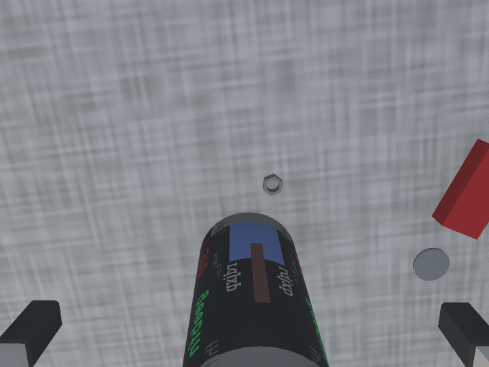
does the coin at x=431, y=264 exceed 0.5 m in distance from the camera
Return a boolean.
false
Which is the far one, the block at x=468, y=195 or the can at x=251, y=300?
block
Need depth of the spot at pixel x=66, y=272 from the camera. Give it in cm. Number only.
24.7
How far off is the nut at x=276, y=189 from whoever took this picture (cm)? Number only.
23.1
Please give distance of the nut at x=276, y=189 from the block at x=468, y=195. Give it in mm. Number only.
99
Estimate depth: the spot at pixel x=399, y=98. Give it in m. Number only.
0.220
